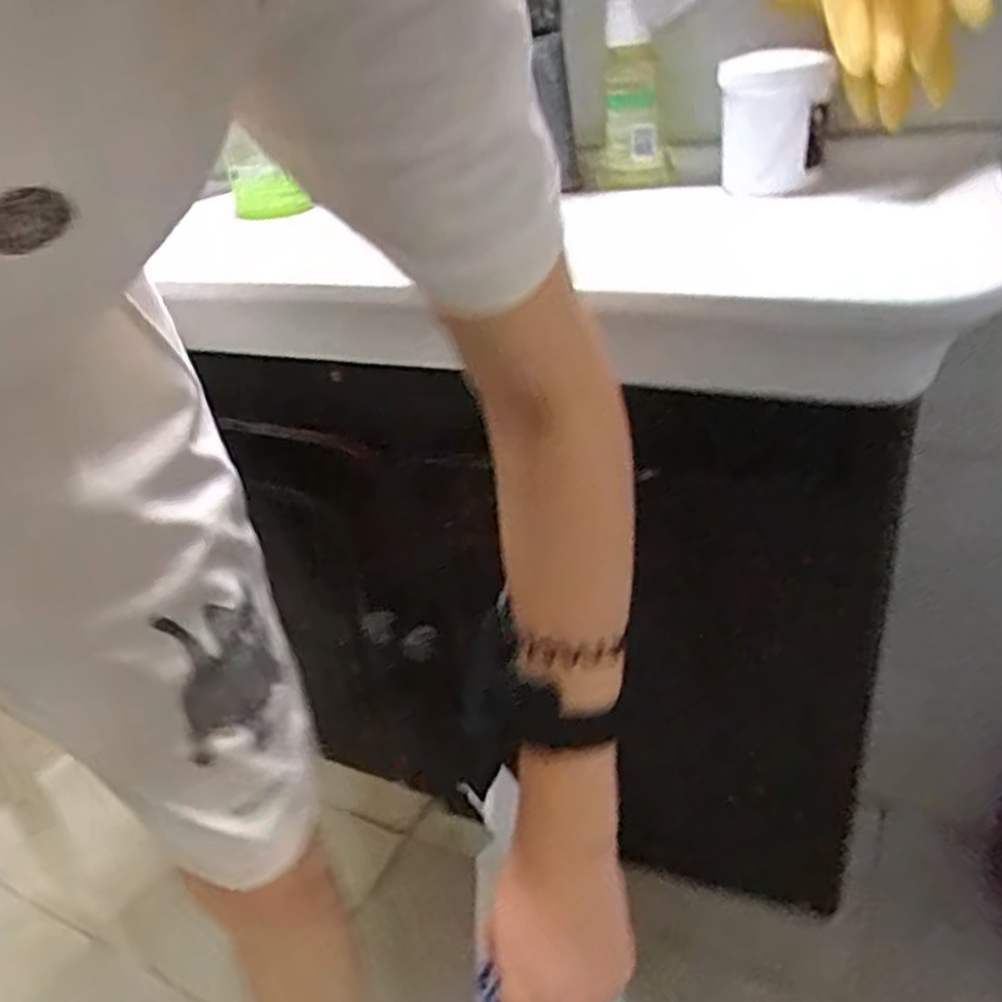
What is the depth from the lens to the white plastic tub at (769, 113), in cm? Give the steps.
Edge pixels: (774, 48), (774, 196)
Physical size across the line of sight ~ 12.9 cm
Size in pixels = 196 - 48 = 148 px
Focal length ~ 810 px
Distance = focal length * physical size / size in pixels = 810 * 12.9 / 148 = 70.6 cm
